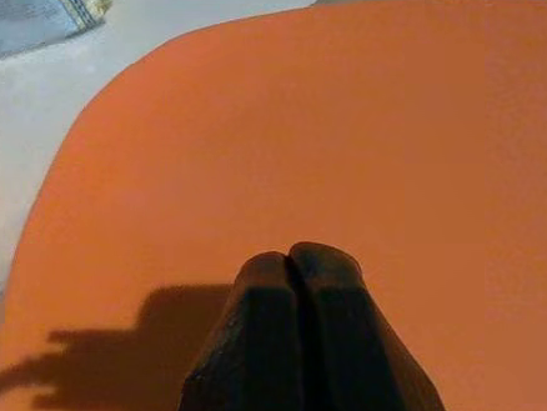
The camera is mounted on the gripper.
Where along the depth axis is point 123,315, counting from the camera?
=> 14.0 cm
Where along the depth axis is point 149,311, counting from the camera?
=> 13.9 cm
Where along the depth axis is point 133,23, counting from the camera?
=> 29.2 cm
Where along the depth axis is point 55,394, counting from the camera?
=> 13.4 cm
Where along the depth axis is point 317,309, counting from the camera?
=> 7.2 cm
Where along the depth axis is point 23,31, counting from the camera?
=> 27.0 cm
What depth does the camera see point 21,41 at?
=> 27.5 cm
